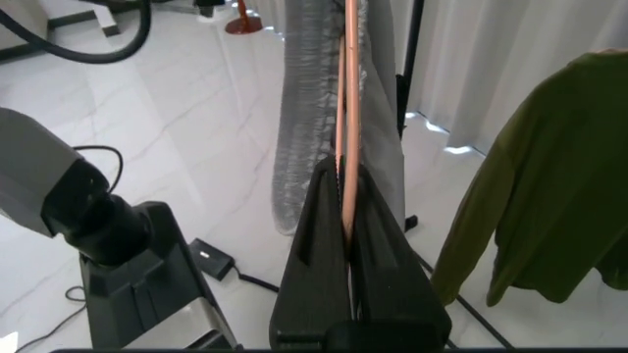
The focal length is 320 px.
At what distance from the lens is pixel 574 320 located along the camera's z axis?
1.03 metres

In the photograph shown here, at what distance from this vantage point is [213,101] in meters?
2.09

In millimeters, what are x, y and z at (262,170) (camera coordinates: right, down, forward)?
(-257, -32, 1624)

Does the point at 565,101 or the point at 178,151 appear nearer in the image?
the point at 565,101

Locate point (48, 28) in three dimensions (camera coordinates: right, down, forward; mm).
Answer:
(-2706, -1511, 3191)

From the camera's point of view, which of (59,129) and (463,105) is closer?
(463,105)

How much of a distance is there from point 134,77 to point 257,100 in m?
1.11

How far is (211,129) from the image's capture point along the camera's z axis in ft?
6.17

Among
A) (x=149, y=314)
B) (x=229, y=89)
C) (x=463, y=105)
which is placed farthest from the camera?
(x=229, y=89)

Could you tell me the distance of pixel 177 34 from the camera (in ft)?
9.60

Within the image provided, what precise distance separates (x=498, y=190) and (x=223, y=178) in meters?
1.32

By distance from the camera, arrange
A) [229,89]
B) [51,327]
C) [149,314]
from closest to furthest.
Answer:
[149,314] < [51,327] < [229,89]

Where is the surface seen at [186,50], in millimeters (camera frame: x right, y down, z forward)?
(-1070, -1072, 2674)

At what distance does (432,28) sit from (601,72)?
123.8 centimetres

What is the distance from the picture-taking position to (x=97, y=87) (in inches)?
93.17

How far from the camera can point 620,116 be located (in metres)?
0.41

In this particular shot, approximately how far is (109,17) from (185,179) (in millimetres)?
2528

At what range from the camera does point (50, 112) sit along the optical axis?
2192 millimetres

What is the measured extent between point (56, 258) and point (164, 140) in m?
0.80

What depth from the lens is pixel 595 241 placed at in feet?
1.81

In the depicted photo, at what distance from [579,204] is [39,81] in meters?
3.43

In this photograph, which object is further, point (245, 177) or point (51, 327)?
point (245, 177)

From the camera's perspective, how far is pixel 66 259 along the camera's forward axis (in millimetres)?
1299
